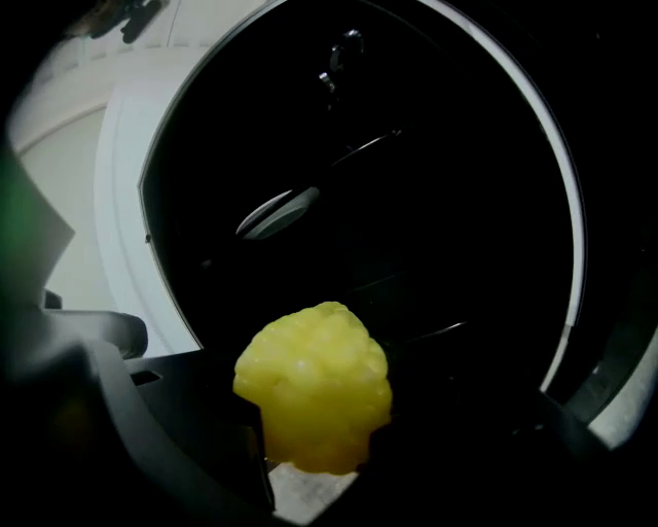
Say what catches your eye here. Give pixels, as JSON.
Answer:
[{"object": "corn", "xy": [315, 396]}, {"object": "dark fridge shelves", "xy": [411, 205]}]

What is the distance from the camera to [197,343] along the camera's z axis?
0.159m
